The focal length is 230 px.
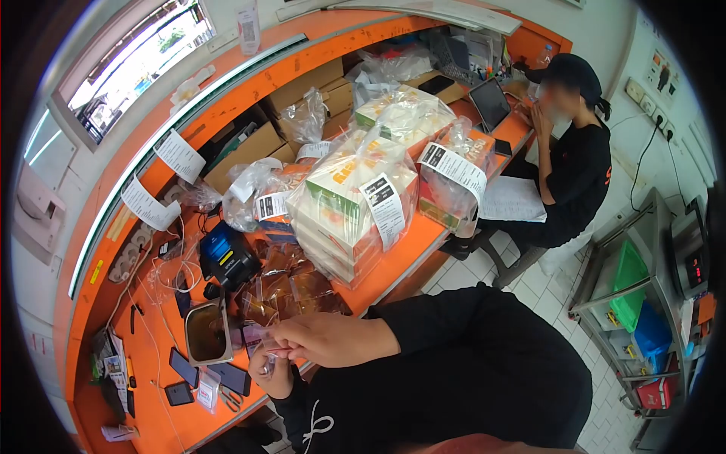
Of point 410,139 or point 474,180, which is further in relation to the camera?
point 410,139

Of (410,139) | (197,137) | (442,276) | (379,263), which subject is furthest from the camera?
(442,276)

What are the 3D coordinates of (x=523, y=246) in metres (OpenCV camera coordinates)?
(0.684, 0.031, 0.857)

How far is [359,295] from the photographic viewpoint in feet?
1.788

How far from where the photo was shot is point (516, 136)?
674 mm

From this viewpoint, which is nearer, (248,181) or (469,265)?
(248,181)

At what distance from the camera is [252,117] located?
1.748ft

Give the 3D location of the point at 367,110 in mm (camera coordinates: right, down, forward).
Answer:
(-1, -283, 458)

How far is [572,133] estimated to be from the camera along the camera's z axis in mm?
491

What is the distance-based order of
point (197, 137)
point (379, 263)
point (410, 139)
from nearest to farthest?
point (197, 137) → point (410, 139) → point (379, 263)

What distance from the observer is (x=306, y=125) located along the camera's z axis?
589mm

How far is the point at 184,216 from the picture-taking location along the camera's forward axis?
697 millimetres

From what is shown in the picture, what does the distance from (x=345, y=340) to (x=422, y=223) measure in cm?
39.8

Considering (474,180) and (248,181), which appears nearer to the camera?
(474,180)

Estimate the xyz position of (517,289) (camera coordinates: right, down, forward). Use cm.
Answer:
(93.0, 31.1, 119.8)

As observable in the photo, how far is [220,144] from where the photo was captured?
1.653ft

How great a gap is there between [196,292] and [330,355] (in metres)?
0.613

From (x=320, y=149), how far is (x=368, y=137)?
250 mm

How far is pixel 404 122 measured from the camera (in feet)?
1.413

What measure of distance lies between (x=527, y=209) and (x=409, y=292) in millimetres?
720

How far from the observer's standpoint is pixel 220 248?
0.541 metres

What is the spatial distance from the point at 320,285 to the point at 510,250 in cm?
130.2

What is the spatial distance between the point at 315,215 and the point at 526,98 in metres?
1.110
